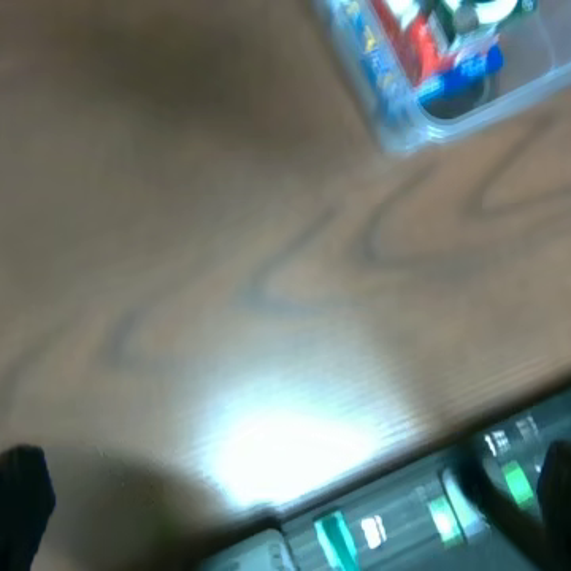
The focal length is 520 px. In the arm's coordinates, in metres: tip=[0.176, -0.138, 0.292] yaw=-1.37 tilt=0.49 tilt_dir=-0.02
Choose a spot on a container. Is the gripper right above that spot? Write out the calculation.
Container: pixel (552, 38)
Spot straight below the gripper: (236, 338)
Error right in the picture ≈ 0.200 m
Error up in the picture ≈ 0.202 m
Picture right, in the arm's axes = (cos(yaw), sin(yaw)) = (cos(-1.37), sin(-1.37)) = (0.199, -0.980)
Picture up, in the arm's axes = (-sin(yaw), cos(yaw)) = (0.980, 0.199)
Move = error right * picture right + error up * picture up = 0.200 * (0.199, -0.980) + 0.202 * (0.980, 0.199) = (0.238, -0.156) m
New position = tip + move = (0.176, -0.138) + (0.238, -0.156) = (0.414, -0.294) m
Distance to move = sqrt(0.238^2 + (-0.156)^2) = 0.285 m
Lined up (within 0.02 m)? 0.285 >= 0.02, so no
